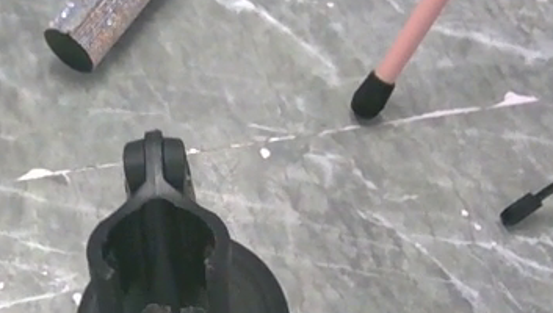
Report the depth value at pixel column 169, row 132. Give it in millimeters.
approx. 426mm

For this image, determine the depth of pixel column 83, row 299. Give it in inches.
approx. 13.8in

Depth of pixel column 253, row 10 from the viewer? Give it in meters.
approx. 0.484m

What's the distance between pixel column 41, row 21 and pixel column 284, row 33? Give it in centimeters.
approx. 16.8cm

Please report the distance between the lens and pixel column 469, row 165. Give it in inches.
approx. 16.8in

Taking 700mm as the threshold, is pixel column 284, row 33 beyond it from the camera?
no

